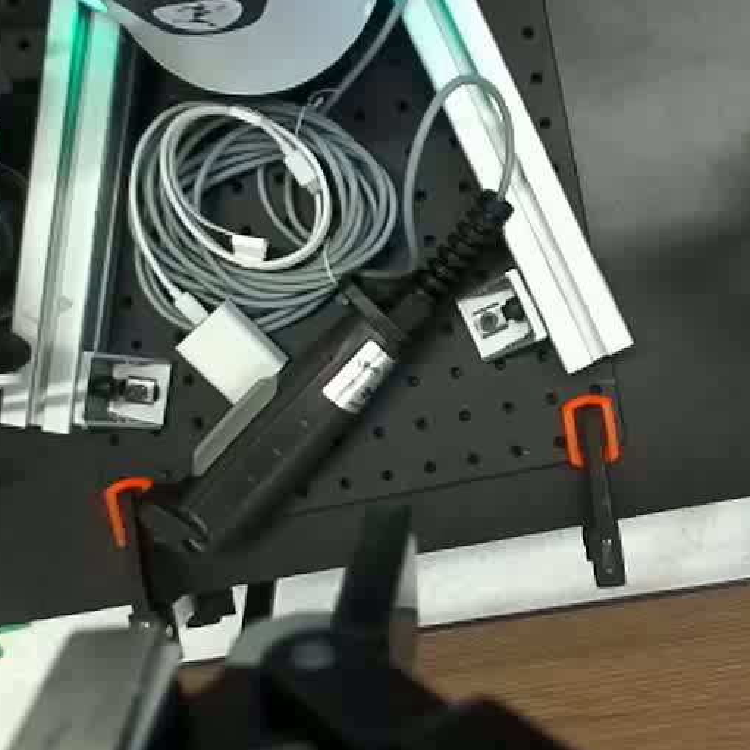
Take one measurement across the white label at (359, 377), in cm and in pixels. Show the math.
Physical size ~ 3.9 cm
Endpoints: (337, 404), (382, 350)
Size in pixels = sqrt((382 - 337)**2 + (404 - 350)**2) = 70 px
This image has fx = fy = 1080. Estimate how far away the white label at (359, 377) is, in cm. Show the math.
Depth = focal length * physical size / size in pixels = 1080 * 3.9 / 70 = 60.2 cm
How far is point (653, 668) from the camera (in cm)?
66.9
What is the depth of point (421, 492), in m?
0.635
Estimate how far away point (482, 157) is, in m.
0.589
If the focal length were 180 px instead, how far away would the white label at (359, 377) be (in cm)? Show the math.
Depth = focal length * physical size / size in pixels = 180 * 3.9 / 70 = 10.0 cm
